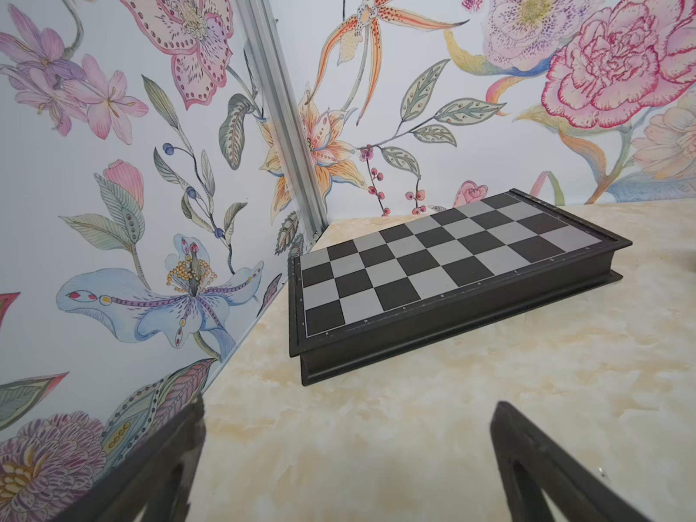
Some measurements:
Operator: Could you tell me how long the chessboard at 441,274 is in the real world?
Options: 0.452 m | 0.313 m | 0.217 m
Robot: 0.313 m
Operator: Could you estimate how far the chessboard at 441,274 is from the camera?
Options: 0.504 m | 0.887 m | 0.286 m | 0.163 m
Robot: 0.286 m
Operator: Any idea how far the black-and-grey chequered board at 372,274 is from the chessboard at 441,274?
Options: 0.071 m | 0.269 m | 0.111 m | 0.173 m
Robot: 0.071 m
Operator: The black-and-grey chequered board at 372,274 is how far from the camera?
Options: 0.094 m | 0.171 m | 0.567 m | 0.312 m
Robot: 0.312 m
